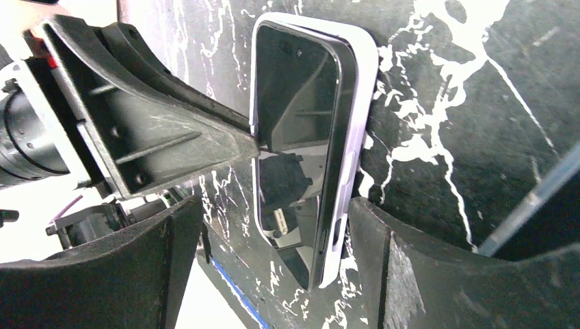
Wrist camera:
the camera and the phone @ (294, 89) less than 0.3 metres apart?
yes

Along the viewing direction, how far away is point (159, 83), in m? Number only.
0.188

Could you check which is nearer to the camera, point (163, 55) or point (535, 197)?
point (535, 197)

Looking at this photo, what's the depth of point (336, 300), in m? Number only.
0.196

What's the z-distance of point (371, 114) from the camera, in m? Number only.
0.128

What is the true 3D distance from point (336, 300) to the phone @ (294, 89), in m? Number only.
0.140

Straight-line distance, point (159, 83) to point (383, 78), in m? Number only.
0.141

